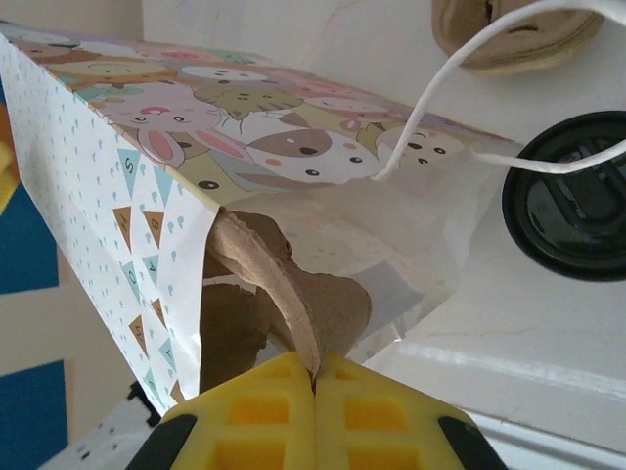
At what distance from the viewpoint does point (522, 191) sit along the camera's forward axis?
0.688 feet

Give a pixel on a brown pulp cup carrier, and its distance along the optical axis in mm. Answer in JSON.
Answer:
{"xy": [293, 294], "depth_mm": 86}

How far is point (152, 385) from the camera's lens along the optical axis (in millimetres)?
151

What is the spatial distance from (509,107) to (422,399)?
322 mm

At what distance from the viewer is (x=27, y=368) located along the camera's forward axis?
0.600 metres

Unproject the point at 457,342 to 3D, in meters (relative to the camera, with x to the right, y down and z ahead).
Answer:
(0.137, 0.100, 0.358)

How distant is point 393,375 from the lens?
40.2 cm

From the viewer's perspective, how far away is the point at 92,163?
5.77 inches

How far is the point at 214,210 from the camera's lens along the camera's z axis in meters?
0.095

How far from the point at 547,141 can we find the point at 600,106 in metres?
0.124

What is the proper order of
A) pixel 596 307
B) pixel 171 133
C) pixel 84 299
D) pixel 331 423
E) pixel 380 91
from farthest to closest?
1. pixel 84 299
2. pixel 380 91
3. pixel 596 307
4. pixel 171 133
5. pixel 331 423

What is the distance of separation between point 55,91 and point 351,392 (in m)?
0.171

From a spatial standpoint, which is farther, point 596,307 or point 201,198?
point 596,307

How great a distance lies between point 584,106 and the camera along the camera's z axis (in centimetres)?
28.9

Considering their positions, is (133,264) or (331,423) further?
(133,264)

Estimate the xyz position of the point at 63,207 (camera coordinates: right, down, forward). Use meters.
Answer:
(-0.126, -0.014, 0.193)

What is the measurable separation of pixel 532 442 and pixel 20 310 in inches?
27.39

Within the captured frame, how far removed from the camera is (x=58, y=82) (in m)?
0.156
